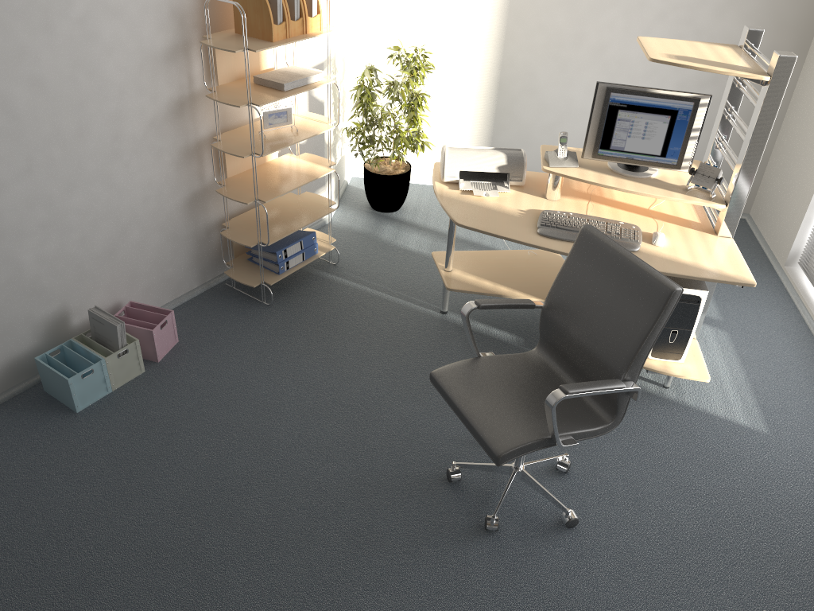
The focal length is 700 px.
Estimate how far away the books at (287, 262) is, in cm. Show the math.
Edges: (248, 259), (317, 247)
Physical span: about 40.6 cm
Span in the image = sqrt((317 - 248)^2 + (259 - 247)^2) = 70 px
Depth = focal length * physical span / span in the image = 700 * 40.6 / 70 = 406.0 cm
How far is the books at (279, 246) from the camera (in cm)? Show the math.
Edges: (251, 255), (315, 232)
Physical span: about 39.6 cm
Span in the image = sqrt((315 - 251)^2 + (255 - 232)^2) = 68 px
Depth = focal length * physical span / span in the image = 700 * 39.6 / 68 = 407.6 cm
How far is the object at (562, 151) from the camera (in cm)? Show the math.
Edges: (561, 131), (561, 167)
Physical span: about 17.9 cm
Span in the image = 167 - 131 = 36 px
Depth = focal length * physical span / span in the image = 700 * 17.9 / 36 = 348.1 cm
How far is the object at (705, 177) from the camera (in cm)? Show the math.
Edges: (689, 170), (721, 182)
Physical span: about 16.1 cm
Span in the image = sqrt((721 - 689)^2 + (182 - 170)^2) = 34 px
Depth = focal length * physical span / span in the image = 700 * 16.1 / 34 = 331.5 cm
